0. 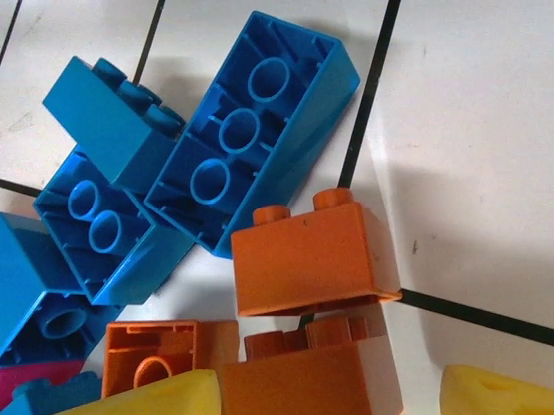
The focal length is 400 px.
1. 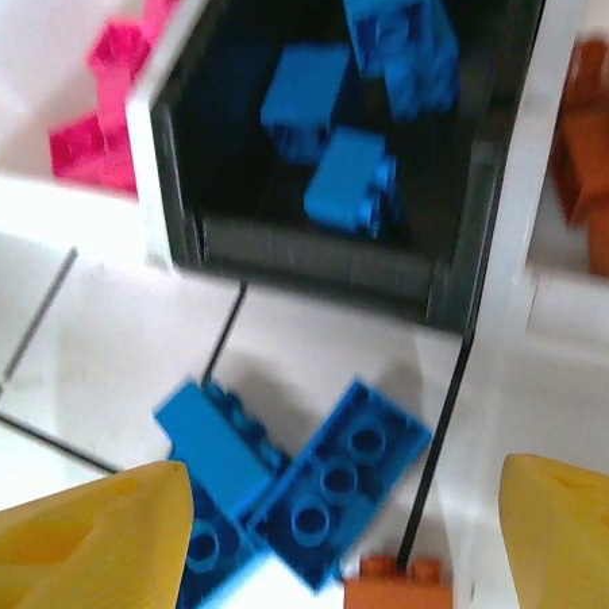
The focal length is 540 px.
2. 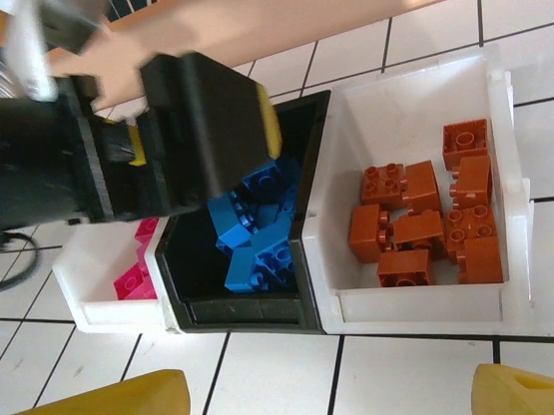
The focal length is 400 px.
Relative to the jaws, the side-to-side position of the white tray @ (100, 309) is 189 mm to the left.
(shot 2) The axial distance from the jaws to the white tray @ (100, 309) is 204 mm.
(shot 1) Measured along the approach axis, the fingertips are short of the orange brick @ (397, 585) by 32 mm.
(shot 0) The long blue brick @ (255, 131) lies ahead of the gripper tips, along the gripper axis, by 44 mm.
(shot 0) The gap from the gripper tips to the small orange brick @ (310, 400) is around 16 mm.
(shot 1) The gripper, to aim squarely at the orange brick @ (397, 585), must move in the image down.
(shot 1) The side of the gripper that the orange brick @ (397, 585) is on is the right.
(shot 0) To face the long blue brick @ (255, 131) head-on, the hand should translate 20 mm to the left and 51 mm up.
